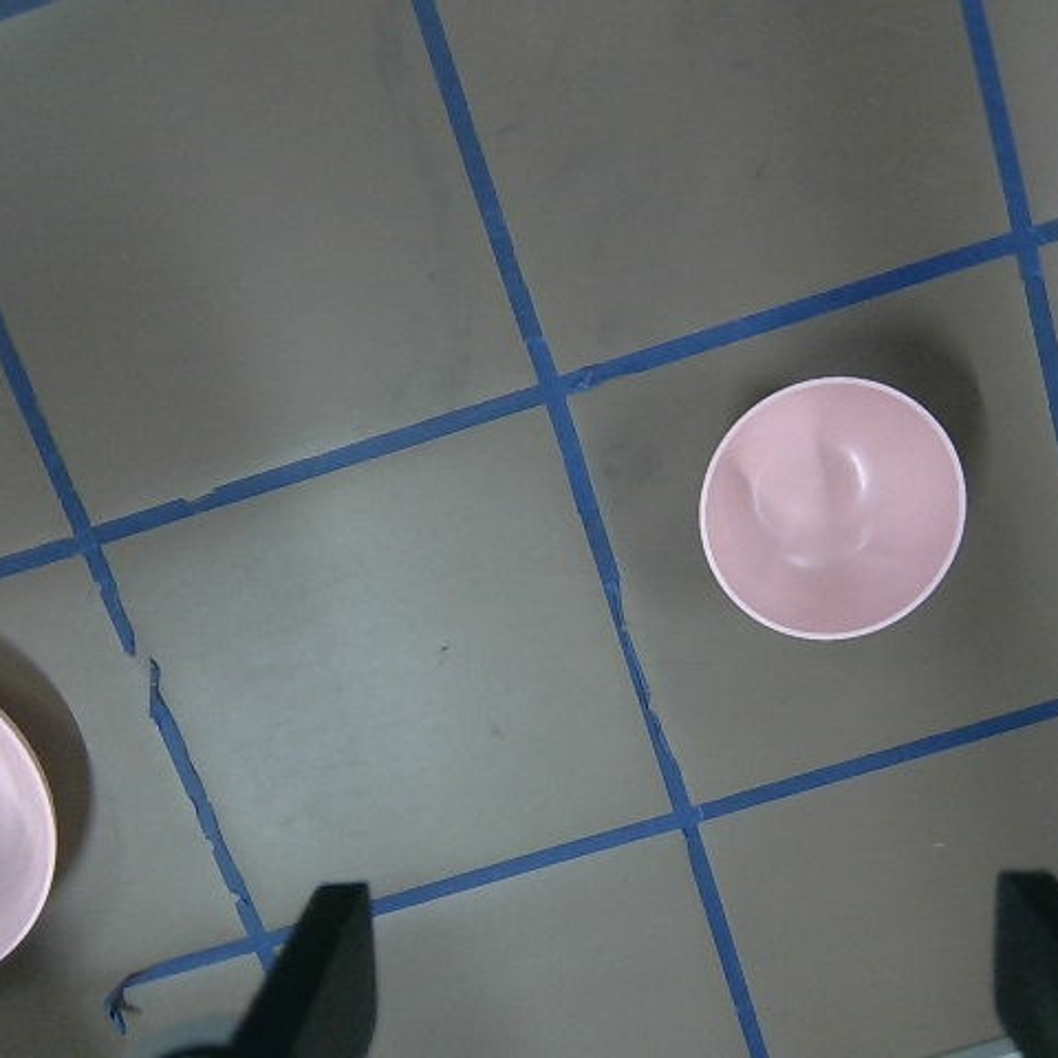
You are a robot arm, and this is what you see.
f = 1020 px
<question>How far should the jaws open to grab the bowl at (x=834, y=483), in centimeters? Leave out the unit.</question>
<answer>11.9</answer>
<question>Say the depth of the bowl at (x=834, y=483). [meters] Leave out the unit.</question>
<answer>0.508</answer>
